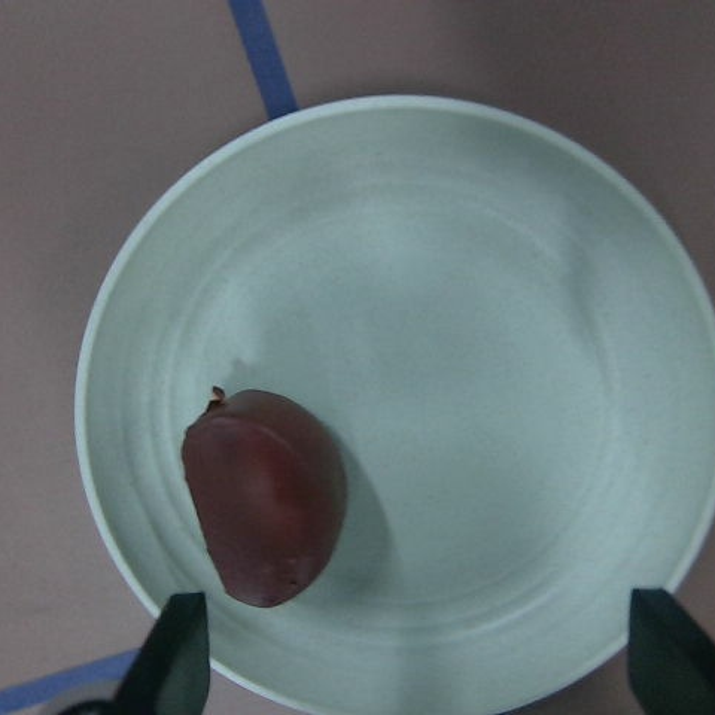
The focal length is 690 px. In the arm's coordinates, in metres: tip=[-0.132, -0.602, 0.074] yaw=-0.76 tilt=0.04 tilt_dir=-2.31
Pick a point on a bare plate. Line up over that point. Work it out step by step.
Bare plate: pixel (420, 267)
Spot straight below the gripper: (397, 492)
Offset right in the picture ≈ 0.008 m
Offset up in the picture ≈ 0.077 m
Picture right, in the arm's axes = (cos(yaw), sin(yaw)) = (cos(-0.76), sin(-0.76)) = (0.725, -0.689)
Picture up, in the arm's axes = (-sin(yaw), cos(yaw)) = (0.689, 0.725)
Move = offset right × picture right + offset up × picture up = 0.008 × (0.725, -0.689) + 0.077 × (0.689, 0.725) = (0.059, 0.050) m
Goal = tip + move = (-0.132, -0.602) + (0.059, 0.050) = (-0.073, -0.552) m
Distance to move = √(0.059² + 0.050²) = 0.077 m
Lined up to begin with (within 0.02 m)? 0.077 ≥ 0.02, so no
